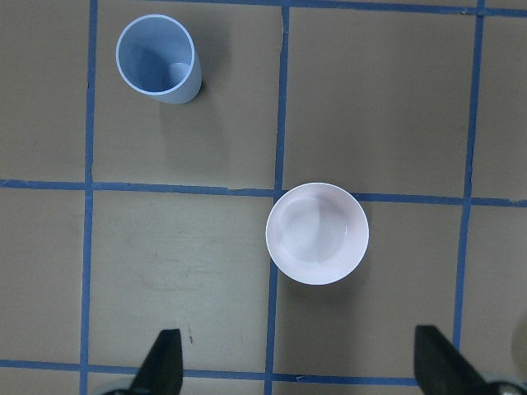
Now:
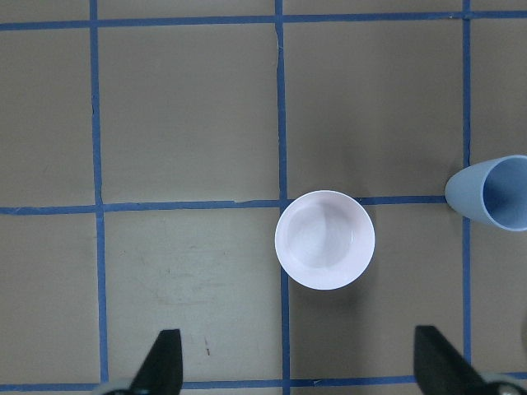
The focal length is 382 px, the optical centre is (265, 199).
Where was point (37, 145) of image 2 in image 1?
[29, 116]
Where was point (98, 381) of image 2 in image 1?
[77, 361]
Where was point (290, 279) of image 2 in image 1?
[279, 272]
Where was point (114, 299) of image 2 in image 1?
[99, 279]
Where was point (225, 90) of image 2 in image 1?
[225, 73]
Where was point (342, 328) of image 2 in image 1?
[329, 325]
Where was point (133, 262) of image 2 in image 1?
[120, 243]
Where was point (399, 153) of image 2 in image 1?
[400, 150]
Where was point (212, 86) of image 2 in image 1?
[213, 68]
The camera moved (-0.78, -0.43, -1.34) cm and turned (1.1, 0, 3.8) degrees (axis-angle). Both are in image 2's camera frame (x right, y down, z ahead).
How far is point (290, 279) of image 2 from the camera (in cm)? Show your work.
Match in image 1: (279, 272)
Lens distortion: small
Corrected for the turn = (279, 272) rotated by (-1.1, 0, -3.8) degrees = (284, 279)
Disparity in x = 284 - 290 = -6 px, too small to triangulate
Depth by eye ≈ 50.1 cm
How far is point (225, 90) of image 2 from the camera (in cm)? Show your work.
Match in image 1: (225, 73)
Lens distortion: small
Corrected for the turn = (225, 73) rotated by (-1.1, 0, -3.8) degrees = (217, 84)
Disparity in x = 217 - 225 = -8 px, too small to triangulate
Depth by eye ≈ 49.5 cm
